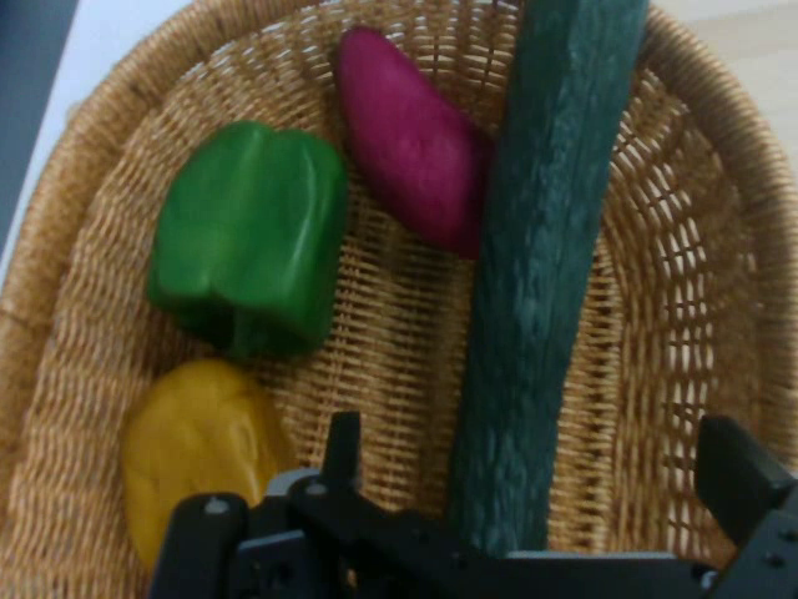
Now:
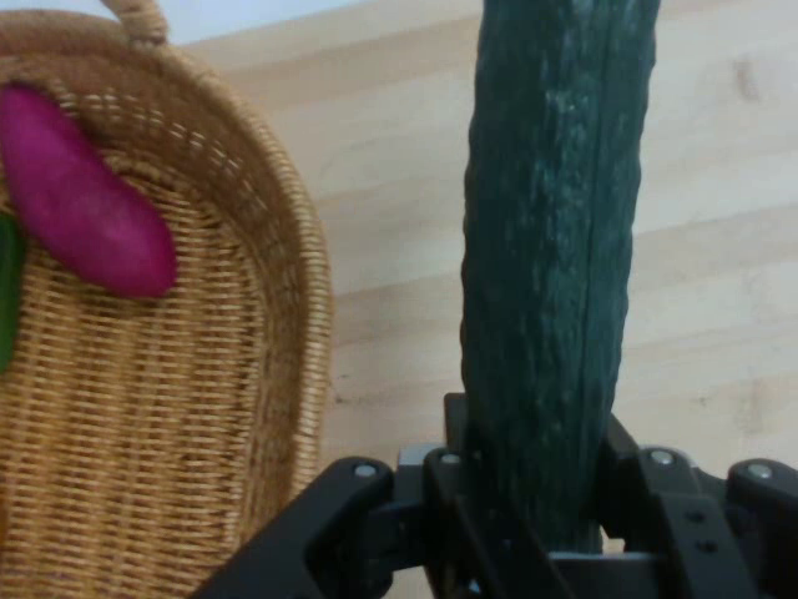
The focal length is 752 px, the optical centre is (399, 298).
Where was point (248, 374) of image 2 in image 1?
[608, 361]
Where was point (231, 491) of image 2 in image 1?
[597, 499]
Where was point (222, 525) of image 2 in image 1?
[588, 543]
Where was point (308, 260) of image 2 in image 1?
[789, 183]
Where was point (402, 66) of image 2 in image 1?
[758, 42]
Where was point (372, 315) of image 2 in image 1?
hidden
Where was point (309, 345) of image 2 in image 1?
out of view
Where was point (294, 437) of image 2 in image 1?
[794, 391]
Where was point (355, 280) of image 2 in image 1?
hidden
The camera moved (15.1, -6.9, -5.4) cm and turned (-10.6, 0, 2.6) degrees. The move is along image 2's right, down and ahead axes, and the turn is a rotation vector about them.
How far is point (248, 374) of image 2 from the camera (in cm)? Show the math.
Same point in image 1: (608, 361)
Lens distortion: small
With the camera's turn undone = (608, 361) rotated by (10.6, 0, -2.6) degrees = (608, 212)
Disparity in x = 608 - 248 = 360 px
Pixels from centre = 608 - 399 = 209 px
Depth = (focal length · move right - pixels from centre · move ahead) / disparity = (752 · 15.1 - 209 · (-5.4)) / 360 = (11355.2 - (-1128.6)) / 360 = 12483.8 / 360 = 34.7 cm
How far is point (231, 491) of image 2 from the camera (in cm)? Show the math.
Same point in image 1: (597, 499)
Lens distortion: small
With the camera's turn undone = (597, 499) rotated by (10.6, 0, -2.6) degrees = (597, 347)
Disparity in x = 597 - 231 = 366 px
Pixels from centre = 597 - 399 = 198 px
Depth = (focal length · move right - pixels from centre · move ahead) / disparity = (752 · 15.1 - 198 · (-5.4)) / 366 = (11355.2 - (-1069.2)) / 366 = 12424.4 / 366 = 33.9 cm
